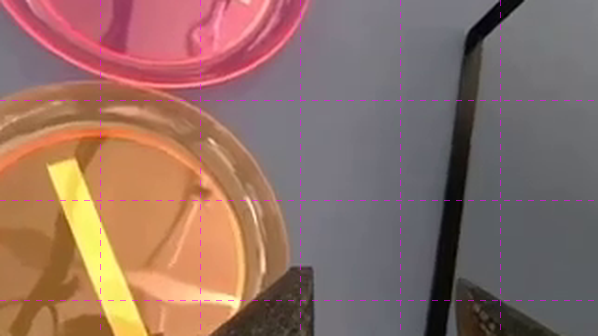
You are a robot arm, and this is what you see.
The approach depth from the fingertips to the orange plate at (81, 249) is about 0.13 metres.
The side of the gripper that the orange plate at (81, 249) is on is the left.
